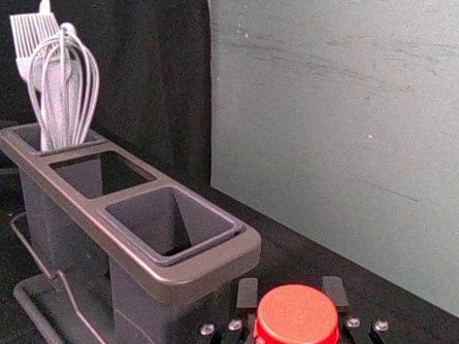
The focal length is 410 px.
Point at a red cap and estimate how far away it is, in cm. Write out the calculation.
Position in the image: (296, 327)
Opposite edges: (254, 331), (337, 328)
Size in the image = √((337 − 254)² + (331 − 328)²) = 83 px
Physical size ≈ 2.6 cm
Depth = focal length × physical size ÷ size in the image = 410 × 2.6 ÷ 83 = 12.8 cm
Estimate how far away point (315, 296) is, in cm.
13.6
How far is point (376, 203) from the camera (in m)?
0.758
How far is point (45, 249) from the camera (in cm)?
31.4
